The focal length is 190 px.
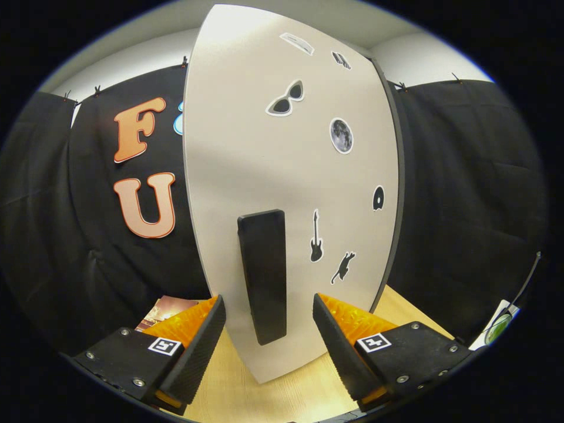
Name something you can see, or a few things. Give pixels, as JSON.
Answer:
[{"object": "white shoe cabinet door", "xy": [264, 176]}]

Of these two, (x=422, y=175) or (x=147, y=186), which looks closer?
(x=147, y=186)

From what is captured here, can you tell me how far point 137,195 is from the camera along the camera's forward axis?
60.2 centimetres

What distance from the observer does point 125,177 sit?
0.57m

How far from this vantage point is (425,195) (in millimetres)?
891

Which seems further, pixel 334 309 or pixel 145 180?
pixel 145 180

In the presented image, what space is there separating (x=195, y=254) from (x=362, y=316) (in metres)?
0.73

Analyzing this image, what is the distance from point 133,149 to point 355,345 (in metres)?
0.88

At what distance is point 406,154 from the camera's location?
886 millimetres

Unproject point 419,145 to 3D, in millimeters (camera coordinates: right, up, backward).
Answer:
(813, 448, -854)

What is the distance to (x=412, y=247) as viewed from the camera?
997 mm

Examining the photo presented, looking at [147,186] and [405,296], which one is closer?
[147,186]

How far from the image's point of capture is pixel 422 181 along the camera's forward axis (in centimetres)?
89.0

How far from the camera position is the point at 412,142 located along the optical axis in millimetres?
883

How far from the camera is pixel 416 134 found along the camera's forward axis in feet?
2.78

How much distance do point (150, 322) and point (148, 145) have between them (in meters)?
0.74

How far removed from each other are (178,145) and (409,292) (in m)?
1.59

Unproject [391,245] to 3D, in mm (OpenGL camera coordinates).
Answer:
(227, -78, -345)
